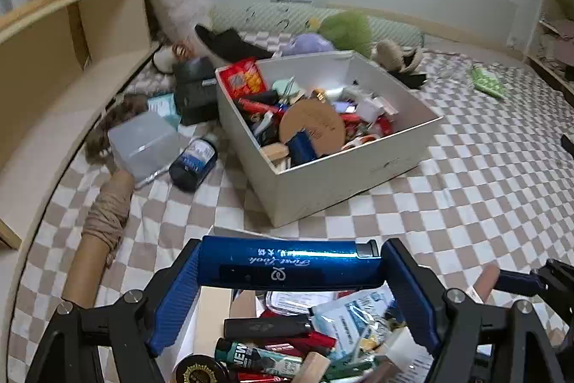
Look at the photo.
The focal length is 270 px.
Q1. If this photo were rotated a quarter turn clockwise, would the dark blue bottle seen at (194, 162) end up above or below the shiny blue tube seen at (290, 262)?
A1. Above

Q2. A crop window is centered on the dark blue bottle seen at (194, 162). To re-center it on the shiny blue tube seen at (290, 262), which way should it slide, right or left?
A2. Right

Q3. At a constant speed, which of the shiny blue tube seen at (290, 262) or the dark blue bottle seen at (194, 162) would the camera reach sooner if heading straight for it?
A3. The shiny blue tube

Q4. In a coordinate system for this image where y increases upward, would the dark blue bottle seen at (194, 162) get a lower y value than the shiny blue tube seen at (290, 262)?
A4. No

